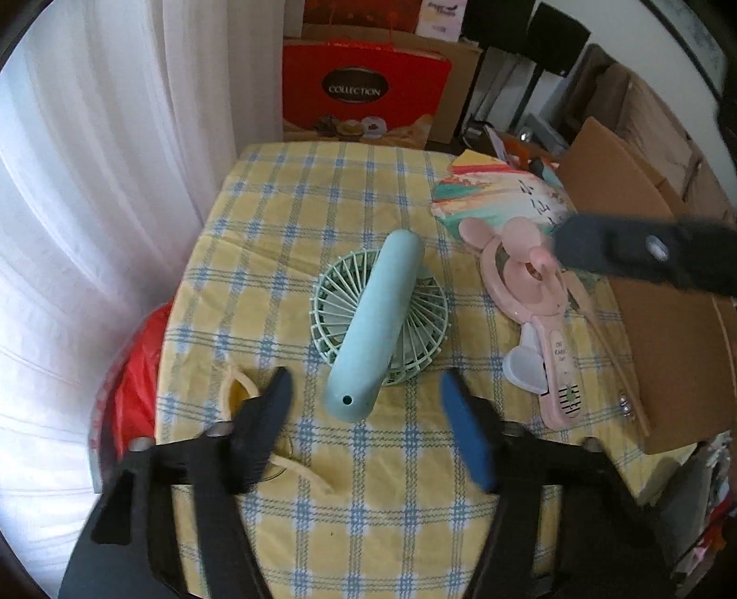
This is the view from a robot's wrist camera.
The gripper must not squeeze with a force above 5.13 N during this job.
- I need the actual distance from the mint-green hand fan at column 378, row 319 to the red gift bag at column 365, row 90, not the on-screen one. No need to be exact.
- 48 centimeters
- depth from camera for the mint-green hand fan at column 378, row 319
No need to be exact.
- 13 centimeters
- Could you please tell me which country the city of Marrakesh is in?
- Marrakesh is in Morocco.
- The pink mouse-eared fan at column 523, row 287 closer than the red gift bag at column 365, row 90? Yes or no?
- yes
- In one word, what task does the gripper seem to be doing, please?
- Grasping
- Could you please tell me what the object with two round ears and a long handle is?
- It is a small handheld fan.
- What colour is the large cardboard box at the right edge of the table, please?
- Brown
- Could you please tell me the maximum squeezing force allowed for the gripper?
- The maximum squeezing force allowed is 5.13 N.
